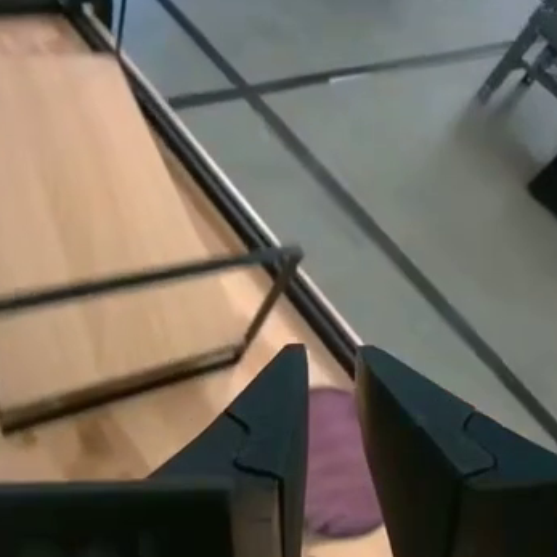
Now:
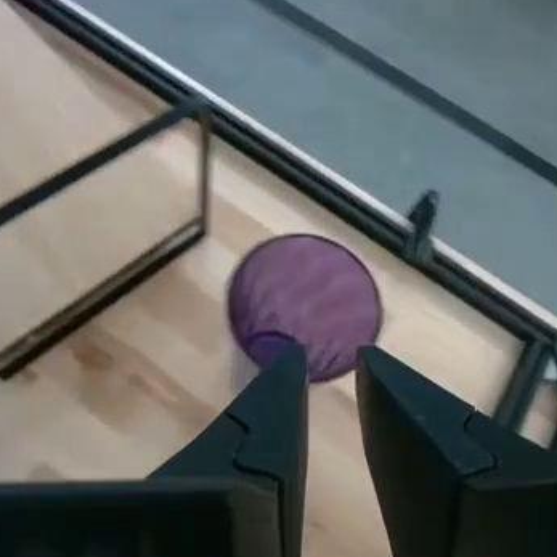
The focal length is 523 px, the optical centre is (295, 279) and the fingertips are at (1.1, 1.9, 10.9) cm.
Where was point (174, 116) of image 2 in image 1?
[251, 258]
